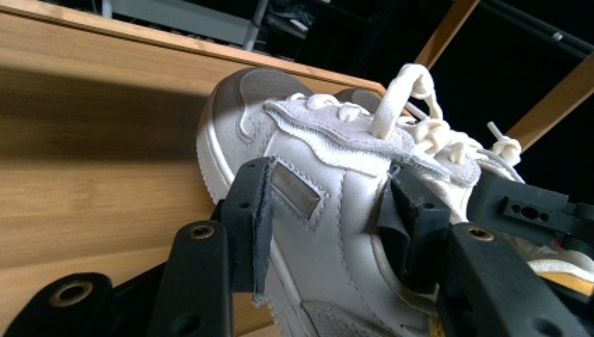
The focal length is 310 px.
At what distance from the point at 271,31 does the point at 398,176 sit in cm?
212.1

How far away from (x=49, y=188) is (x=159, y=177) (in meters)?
0.044

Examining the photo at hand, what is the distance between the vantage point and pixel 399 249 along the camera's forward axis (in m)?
0.081

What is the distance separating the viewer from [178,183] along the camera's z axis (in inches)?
6.19

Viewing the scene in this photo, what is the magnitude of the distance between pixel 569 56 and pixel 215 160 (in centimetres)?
115.3

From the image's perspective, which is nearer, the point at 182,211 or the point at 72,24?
the point at 182,211

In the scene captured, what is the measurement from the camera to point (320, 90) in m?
0.327

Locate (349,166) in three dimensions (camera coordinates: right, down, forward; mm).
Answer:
(16, -1, 95)

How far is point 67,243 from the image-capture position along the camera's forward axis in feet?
0.371

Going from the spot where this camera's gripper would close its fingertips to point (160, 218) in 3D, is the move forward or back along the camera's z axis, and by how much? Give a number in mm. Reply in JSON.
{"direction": "forward", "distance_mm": 24}

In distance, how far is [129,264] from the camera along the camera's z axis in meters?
0.116

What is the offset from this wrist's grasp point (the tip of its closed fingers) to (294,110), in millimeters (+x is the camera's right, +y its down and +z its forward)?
(-10, -30, 2)

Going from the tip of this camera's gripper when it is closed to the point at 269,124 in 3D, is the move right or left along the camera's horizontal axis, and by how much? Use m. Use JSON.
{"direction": "left", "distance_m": 0.020}

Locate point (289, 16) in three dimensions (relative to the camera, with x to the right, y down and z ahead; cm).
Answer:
(-5.1, -98.2, 195.4)

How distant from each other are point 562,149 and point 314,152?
113.4 centimetres

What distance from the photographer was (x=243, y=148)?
0.398 ft

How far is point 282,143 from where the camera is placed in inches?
4.27

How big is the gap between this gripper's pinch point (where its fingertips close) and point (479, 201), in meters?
0.070

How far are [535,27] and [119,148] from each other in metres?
1.178

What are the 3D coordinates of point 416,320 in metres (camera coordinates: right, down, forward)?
(0.031, 0.039, 0.078)

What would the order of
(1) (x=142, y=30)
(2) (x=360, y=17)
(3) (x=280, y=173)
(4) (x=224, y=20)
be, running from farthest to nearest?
(4) (x=224, y=20) > (2) (x=360, y=17) > (1) (x=142, y=30) > (3) (x=280, y=173)

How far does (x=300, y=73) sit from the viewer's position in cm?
33.0

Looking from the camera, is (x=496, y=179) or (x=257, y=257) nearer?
(x=257, y=257)

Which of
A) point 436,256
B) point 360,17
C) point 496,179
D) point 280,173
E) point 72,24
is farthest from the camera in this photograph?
point 360,17

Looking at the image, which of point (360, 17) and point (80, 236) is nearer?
point (80, 236)

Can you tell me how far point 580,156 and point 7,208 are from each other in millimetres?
1216

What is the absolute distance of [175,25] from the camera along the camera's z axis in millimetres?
1616
